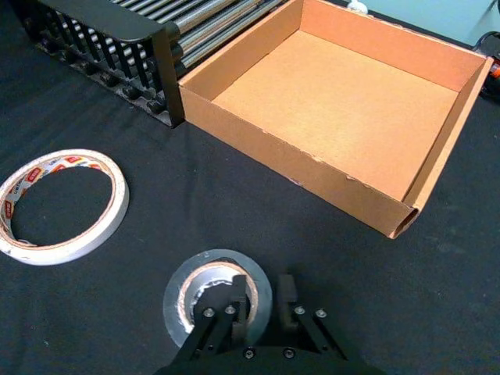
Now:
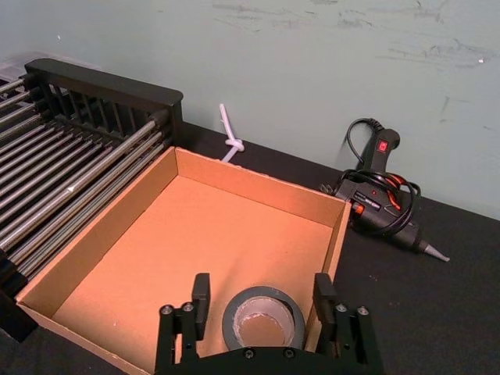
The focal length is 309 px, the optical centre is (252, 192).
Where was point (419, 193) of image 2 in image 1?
out of view
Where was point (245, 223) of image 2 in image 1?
[366, 76]
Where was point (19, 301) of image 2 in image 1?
[181, 85]
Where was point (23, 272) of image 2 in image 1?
[185, 62]
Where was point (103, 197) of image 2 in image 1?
[244, 20]
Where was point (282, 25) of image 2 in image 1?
out of view
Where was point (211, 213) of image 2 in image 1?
[332, 64]
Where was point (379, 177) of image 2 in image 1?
out of view
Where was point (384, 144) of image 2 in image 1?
out of view
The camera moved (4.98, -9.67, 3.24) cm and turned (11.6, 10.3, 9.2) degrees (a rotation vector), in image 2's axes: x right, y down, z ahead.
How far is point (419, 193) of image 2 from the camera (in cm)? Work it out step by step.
In image 1: out of view, so can't triangulate
Depth by eye: about 30.0 cm
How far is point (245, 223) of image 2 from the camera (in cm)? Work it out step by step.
In image 1: (366, 76)
Lens distortion: small
Without the rotation = (366, 76) rotated by (-11.6, -10.3, -9.2) degrees = (289, 136)
Shift in y = 136 - 223 = -87 px
Pixels from centre = 136 - 192 = -56 px
Depth = (focal length * move down - pixels from centre * move ahead) / shift = (309 * (-9.67) - (-56) * 3.24) / (-87) = (-2988.03 - (-181.44)) / (-87) = -2806.59 / (-87) = 32.3 cm
